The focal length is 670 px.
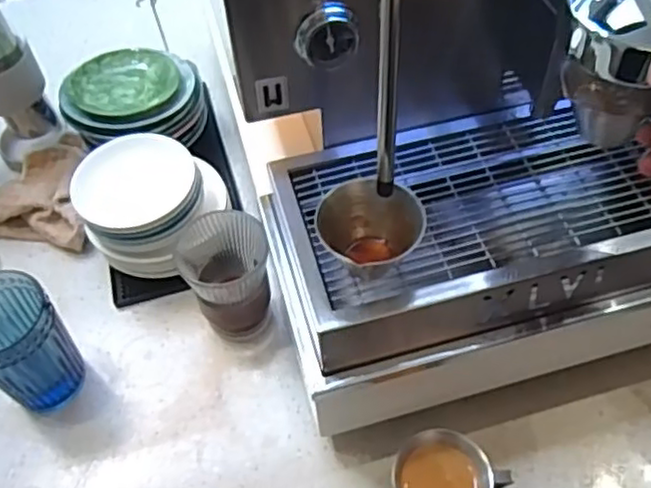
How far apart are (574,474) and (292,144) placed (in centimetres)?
37.8

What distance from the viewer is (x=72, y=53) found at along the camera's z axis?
0.92 metres

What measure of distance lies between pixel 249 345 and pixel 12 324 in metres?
0.21

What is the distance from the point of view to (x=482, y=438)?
58.0cm

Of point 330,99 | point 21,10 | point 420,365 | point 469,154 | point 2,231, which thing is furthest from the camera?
point 21,10

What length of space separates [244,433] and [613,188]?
0.37 metres

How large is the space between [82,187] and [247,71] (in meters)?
0.19

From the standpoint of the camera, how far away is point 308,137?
626mm

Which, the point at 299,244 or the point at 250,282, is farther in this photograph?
the point at 250,282

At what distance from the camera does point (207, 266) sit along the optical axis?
24.60 inches

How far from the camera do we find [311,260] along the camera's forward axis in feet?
1.65

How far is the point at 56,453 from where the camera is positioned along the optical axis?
58.7 cm

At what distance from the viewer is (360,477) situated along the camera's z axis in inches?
22.18

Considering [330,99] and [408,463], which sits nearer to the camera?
[408,463]

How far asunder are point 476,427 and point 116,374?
1.099 ft

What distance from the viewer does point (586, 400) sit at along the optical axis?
1.945ft

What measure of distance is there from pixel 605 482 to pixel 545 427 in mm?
63

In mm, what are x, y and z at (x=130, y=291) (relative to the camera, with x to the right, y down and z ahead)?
(-196, 48, 675)

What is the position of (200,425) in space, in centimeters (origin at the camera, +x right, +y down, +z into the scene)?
(-11.2, 16.2, 59.8)

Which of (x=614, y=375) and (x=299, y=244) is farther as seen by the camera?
(x=614, y=375)

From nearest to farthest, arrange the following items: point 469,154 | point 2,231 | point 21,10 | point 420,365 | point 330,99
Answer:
1. point 420,365
2. point 469,154
3. point 330,99
4. point 2,231
5. point 21,10

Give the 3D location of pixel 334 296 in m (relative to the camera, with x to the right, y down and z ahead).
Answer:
(0.007, 0.038, 0.485)

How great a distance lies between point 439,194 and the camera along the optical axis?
1.737ft
